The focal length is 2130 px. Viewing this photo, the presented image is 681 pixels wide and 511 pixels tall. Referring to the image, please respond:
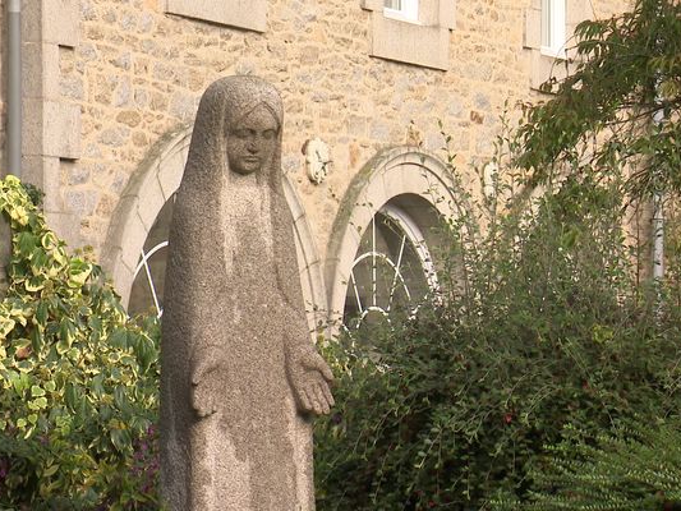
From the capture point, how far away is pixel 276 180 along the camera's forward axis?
733cm

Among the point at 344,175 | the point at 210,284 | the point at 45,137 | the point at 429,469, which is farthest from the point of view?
the point at 344,175

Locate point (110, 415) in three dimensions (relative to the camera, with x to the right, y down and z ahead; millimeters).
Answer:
(-1009, 703, 9335)

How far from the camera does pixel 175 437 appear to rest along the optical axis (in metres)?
7.11

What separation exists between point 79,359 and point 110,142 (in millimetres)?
3062

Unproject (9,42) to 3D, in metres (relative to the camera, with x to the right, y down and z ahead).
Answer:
(-1.85, -1.19, 11.90)

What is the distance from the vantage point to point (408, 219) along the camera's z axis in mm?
17163

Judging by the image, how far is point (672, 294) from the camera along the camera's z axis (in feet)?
30.3

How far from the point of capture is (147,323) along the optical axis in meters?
10.6

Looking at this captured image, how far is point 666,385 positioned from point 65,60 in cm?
507

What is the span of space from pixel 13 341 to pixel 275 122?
3.21 m

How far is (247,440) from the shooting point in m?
7.13

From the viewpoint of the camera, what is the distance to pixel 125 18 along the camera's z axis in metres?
13.0

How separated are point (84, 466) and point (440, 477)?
150 centimetres

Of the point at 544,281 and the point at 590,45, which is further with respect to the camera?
the point at 590,45

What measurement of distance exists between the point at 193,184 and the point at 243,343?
0.56 meters

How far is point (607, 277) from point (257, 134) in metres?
2.56

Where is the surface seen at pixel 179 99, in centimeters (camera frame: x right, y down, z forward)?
(-103, -100, 1360)

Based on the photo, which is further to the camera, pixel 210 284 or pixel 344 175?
pixel 344 175

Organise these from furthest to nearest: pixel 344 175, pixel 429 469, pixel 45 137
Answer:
pixel 344 175 > pixel 45 137 > pixel 429 469

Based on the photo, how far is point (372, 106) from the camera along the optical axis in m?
16.1

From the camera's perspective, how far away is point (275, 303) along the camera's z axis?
7231 mm
